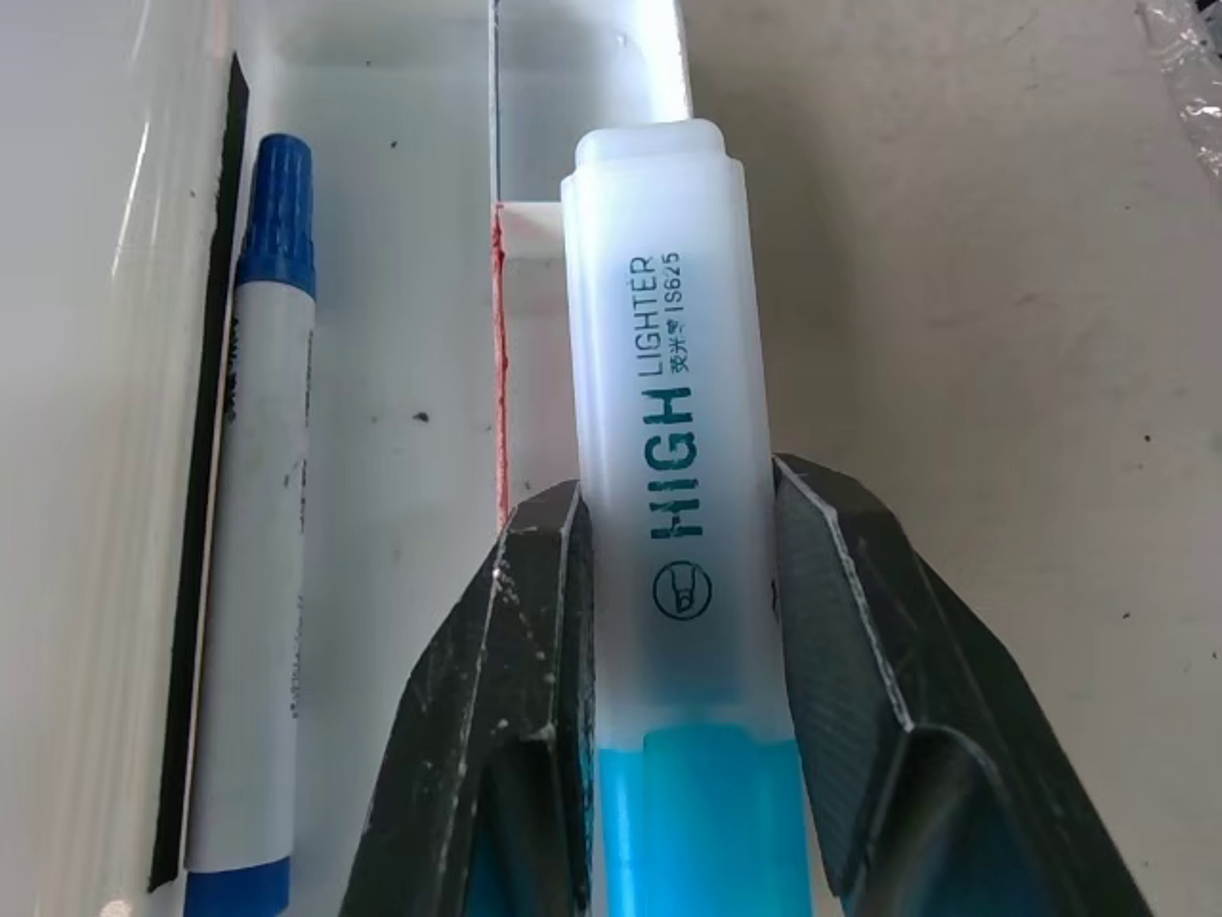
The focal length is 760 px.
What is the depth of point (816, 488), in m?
0.087
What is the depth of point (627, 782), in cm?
9.3
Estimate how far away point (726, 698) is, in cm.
9.2
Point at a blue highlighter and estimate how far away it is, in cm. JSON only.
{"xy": [657, 384], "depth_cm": 9.8}
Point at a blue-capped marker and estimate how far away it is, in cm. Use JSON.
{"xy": [258, 535], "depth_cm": 10.7}
